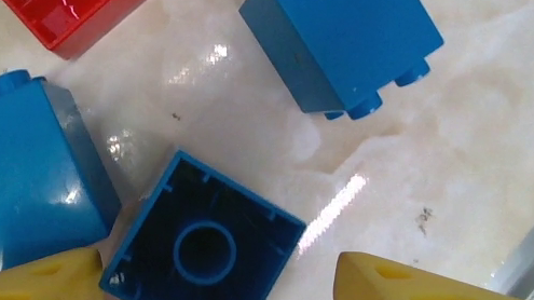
1. Compute the distance along the gripper's forward axis from the finger tips to the blue brick at column 337, row 16. Measure in centimeters. Digits only.
3.2
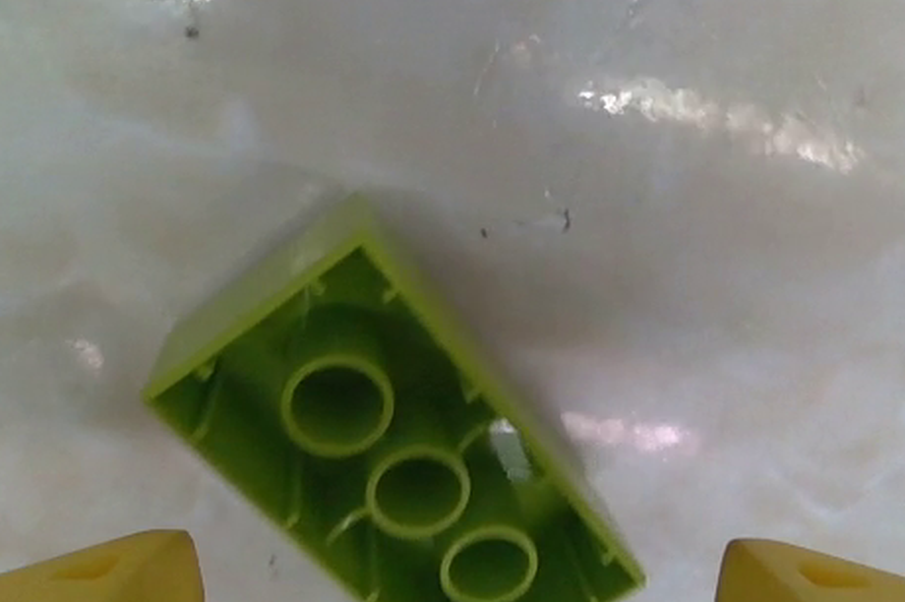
2. Compute the distance along the gripper's forward axis from the finger tips to the lime green brick at column 333, row 388. Measure in centimeters. Digits only.
1.4
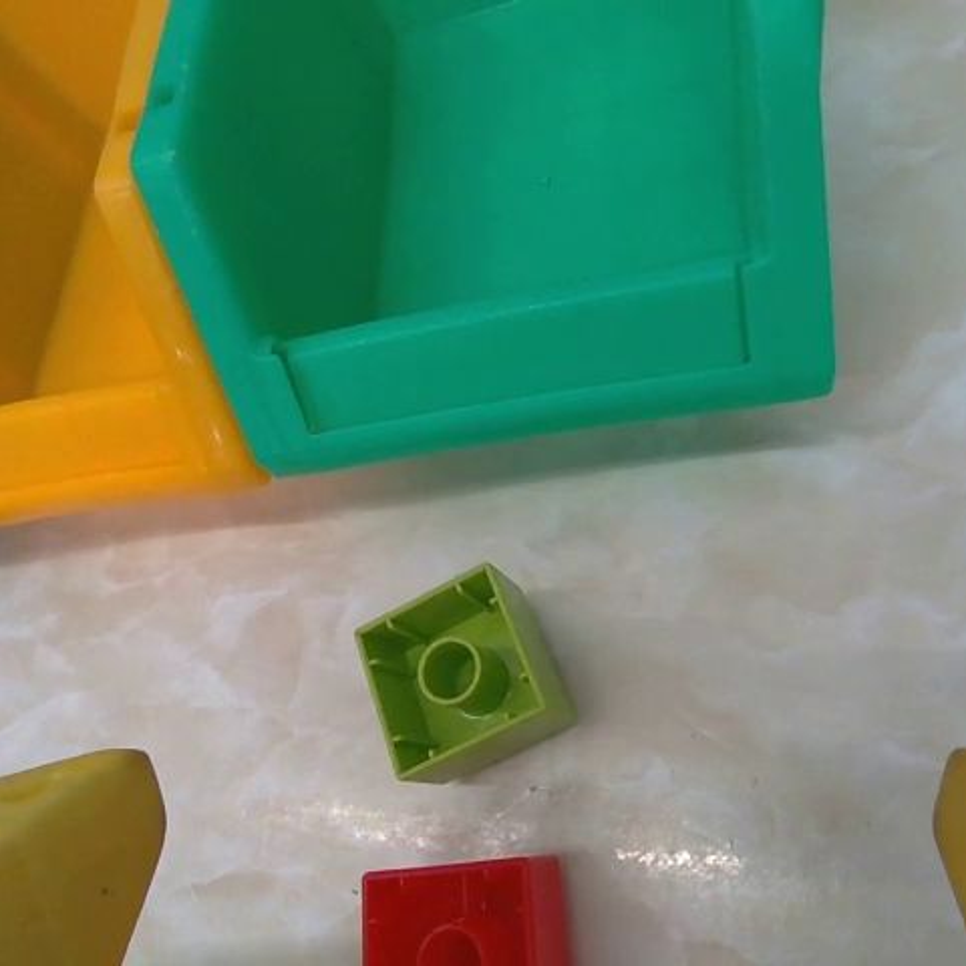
3. Compute the distance along the gripper's forward axis from the finger tips to the red lego at column 479, row 914. Measure in centimeters. Digits only.
2.2
